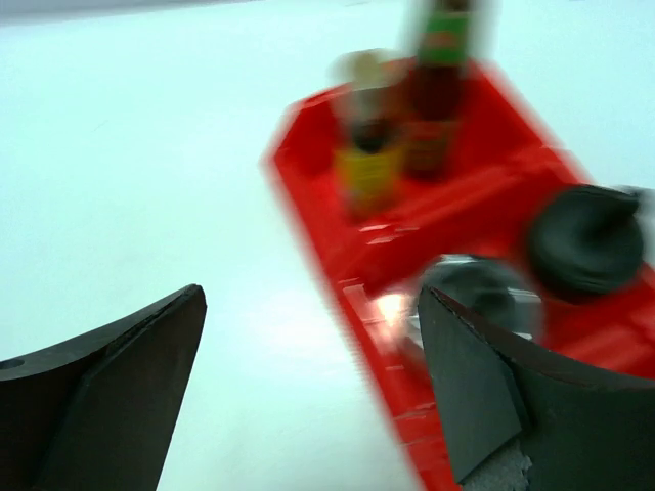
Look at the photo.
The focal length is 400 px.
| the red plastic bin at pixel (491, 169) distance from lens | 27.0 cm |
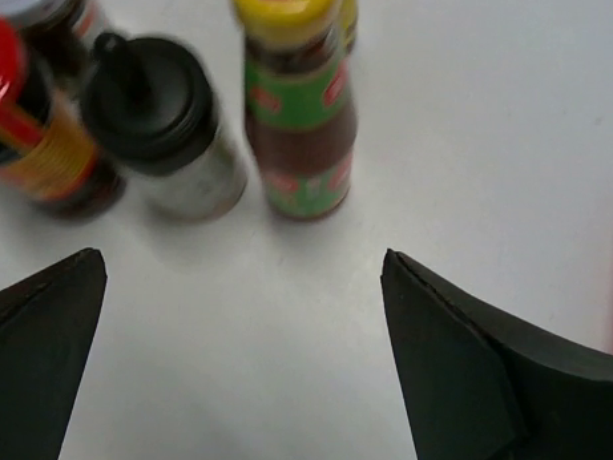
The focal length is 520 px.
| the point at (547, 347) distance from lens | 8.7 cm |
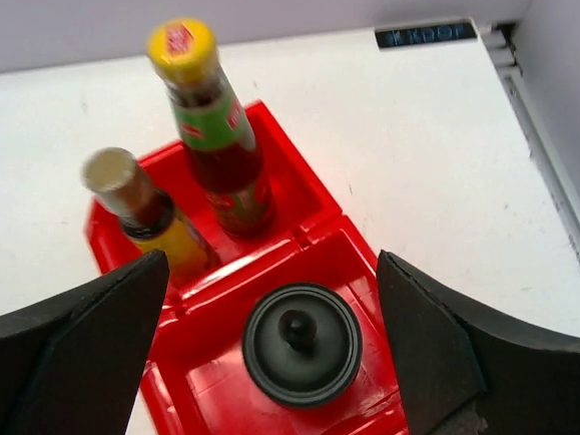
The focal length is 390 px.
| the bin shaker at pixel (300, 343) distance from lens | 17.0 cm |
